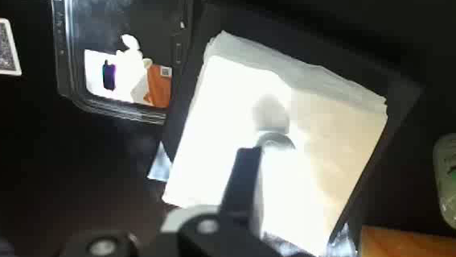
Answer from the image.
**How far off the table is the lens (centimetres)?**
52.2 cm

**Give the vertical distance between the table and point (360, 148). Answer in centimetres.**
9.0 cm

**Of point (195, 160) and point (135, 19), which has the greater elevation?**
point (195, 160)

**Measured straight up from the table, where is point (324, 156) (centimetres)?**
9.1 cm

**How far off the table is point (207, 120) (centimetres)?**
9.1 cm

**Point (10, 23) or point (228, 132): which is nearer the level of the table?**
point (10, 23)

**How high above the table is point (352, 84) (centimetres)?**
5.0 cm

